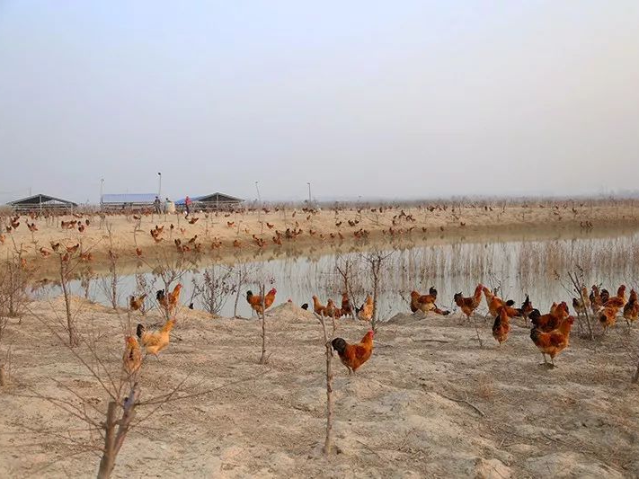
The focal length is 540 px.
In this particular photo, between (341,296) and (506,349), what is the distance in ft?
26.0

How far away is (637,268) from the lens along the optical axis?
17.4 metres

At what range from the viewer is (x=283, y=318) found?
11.3m

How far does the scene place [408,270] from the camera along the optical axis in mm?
18154

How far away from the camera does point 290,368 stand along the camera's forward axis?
712cm

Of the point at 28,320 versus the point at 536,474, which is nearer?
the point at 536,474

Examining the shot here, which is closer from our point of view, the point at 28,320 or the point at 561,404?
the point at 561,404

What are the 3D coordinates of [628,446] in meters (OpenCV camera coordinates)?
(2.82, 1.89, 4.85)

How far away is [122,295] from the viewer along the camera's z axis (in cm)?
1566

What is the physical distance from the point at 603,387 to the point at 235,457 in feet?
14.4

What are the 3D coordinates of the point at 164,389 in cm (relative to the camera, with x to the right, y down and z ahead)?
(-176, 170, 616)

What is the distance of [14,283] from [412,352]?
6.20m

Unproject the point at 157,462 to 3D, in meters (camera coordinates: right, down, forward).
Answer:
(-1.32, 1.82, 4.44)

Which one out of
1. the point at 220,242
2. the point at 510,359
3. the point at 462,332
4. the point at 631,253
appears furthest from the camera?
the point at 220,242

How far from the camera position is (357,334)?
9531mm

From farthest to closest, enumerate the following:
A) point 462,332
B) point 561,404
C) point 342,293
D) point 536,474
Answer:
point 342,293 → point 462,332 → point 561,404 → point 536,474

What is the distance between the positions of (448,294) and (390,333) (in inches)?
270

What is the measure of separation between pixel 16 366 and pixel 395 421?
4.78 meters

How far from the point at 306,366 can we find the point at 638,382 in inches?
161

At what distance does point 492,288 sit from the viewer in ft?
54.0

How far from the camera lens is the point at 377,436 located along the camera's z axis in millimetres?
5045

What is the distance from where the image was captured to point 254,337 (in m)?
9.22

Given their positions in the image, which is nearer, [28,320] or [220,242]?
[28,320]
